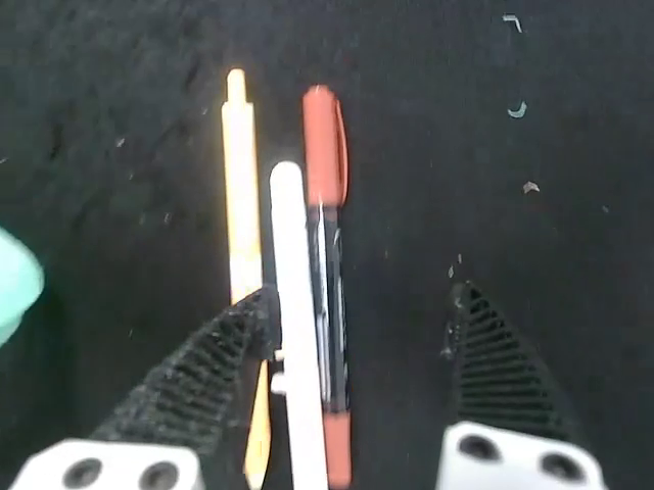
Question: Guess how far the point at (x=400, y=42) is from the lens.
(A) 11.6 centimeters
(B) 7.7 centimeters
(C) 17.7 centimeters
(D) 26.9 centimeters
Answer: C

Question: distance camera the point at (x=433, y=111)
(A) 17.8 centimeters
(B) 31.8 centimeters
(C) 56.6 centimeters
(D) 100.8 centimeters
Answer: A

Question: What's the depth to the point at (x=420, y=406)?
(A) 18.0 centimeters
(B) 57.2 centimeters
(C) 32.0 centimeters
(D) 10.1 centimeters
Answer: A

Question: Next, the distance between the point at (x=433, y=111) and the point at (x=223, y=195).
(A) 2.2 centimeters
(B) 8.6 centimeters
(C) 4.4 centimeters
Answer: B

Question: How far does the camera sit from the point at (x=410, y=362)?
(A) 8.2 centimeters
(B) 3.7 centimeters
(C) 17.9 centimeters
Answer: C

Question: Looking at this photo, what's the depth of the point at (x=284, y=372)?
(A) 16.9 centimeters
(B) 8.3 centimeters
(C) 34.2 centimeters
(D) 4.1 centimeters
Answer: A

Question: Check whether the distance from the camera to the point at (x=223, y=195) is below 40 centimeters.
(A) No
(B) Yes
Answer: B

